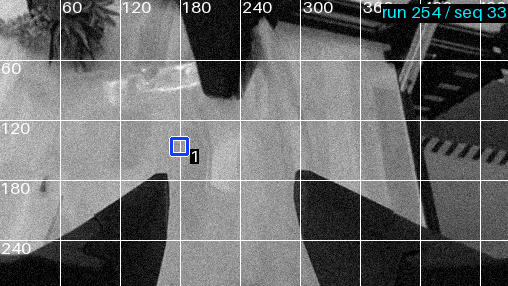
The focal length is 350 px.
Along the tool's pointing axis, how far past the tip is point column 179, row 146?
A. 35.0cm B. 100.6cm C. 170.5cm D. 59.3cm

A. 35.0cm

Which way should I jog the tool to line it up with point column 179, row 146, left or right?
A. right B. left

B. left

